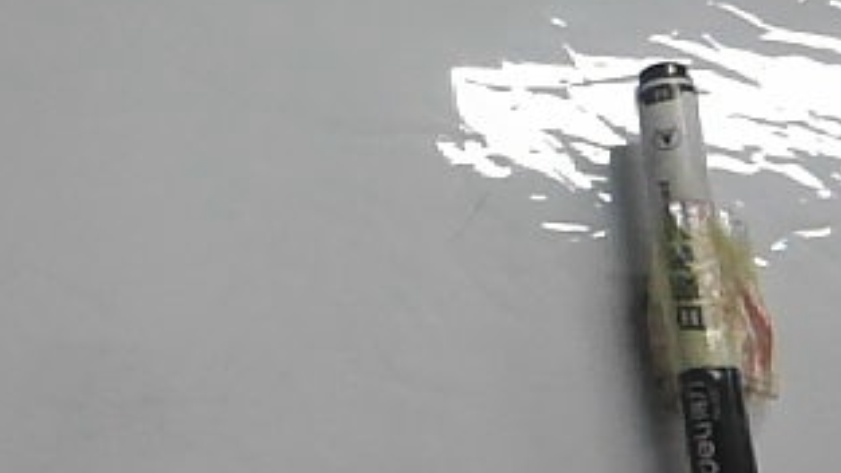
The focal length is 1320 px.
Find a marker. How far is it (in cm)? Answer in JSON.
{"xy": [702, 350], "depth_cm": 29.8}
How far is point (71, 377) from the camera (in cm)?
32.1
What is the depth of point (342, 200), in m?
0.34
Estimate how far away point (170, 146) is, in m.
0.35
